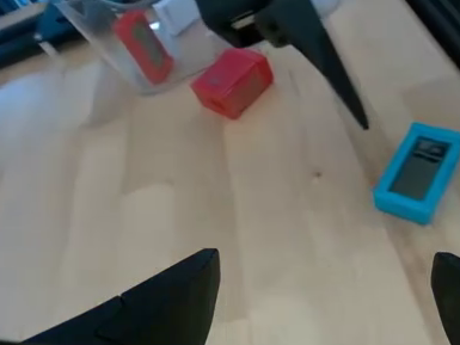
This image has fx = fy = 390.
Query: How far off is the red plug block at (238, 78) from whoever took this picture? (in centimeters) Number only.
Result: 31.8
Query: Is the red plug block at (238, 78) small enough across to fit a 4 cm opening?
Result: no
